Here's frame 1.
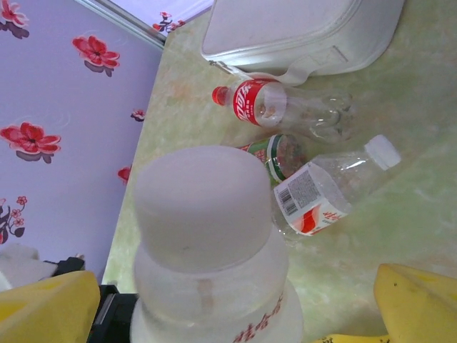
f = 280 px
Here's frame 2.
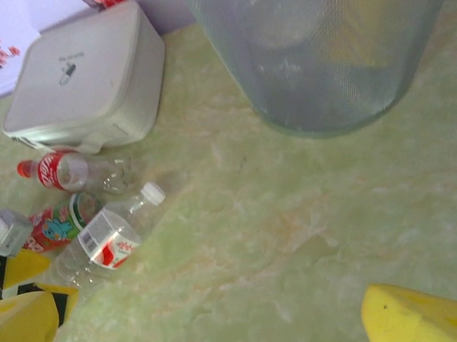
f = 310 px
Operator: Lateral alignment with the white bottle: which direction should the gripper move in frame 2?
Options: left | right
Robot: left
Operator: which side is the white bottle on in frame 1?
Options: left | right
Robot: right
